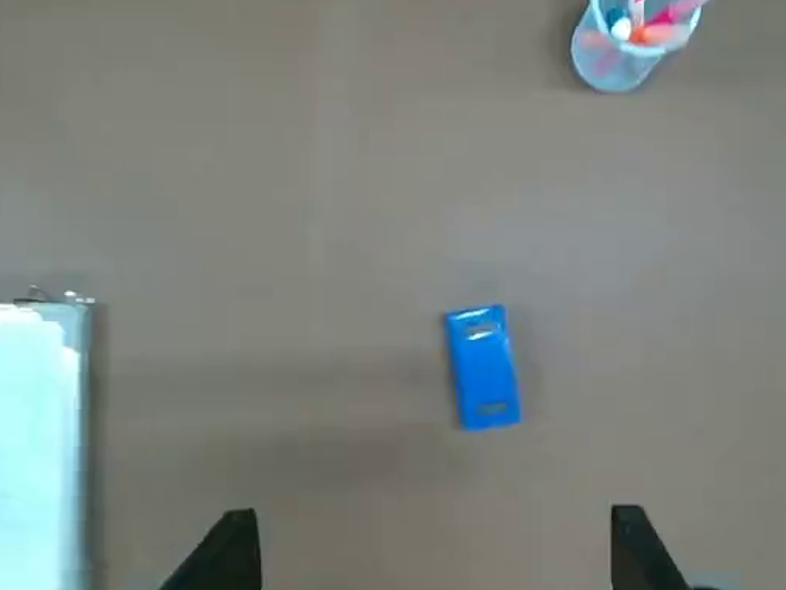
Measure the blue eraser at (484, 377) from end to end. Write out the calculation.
Physical size ≈ 10.7 cm
Edges: (474, 308), (492, 426)
Size in pixels = √((492 - 474)² + (426 - 308)²) = 119 px
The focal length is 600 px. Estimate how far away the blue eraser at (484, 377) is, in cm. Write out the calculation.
Depth = focal length · physical size / size in pixels = 600 · 10.7 / 119 = 53.9 cm
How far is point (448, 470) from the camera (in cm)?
57.1
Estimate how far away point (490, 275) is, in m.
0.572
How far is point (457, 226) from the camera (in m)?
0.571
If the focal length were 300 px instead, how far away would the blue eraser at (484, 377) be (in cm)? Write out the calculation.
Depth = focal length · physical size / size in pixels = 300 · 10.7 / 119 = 27.0 cm
